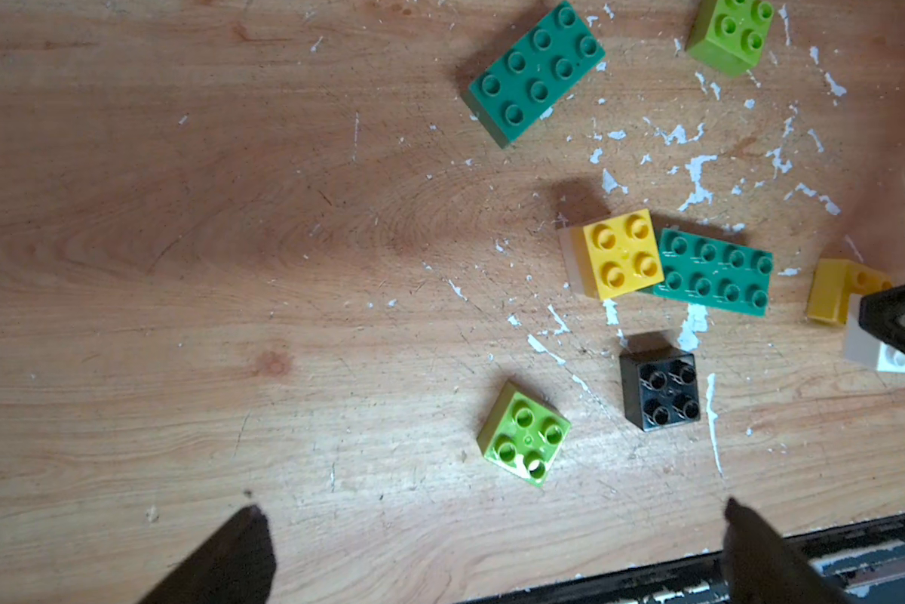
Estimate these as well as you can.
- If you reflected this image in a mirror held along its bottom edge, would the reflection show the yellow brick @ (840, 278) to the right or left of the long green brick @ (549, 60)?
- Right.
- If you number the objects in this photo along a horizontal line so that the long green brick @ (549, 60) gets a larger number than the yellow brick @ (840, 278), do you start counting from the right or left?
- Right.
